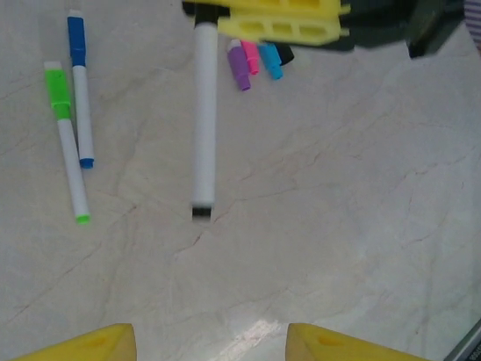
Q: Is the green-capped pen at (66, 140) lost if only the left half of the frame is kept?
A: no
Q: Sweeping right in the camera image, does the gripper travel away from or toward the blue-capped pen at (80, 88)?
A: away from
